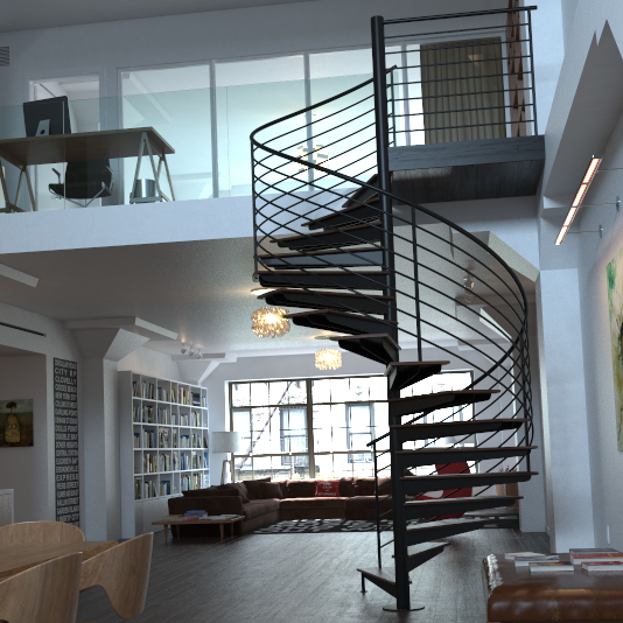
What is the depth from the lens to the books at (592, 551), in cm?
612.2
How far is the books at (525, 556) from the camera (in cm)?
614.1
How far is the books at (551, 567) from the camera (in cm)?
555.0
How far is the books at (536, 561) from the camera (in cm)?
581.9
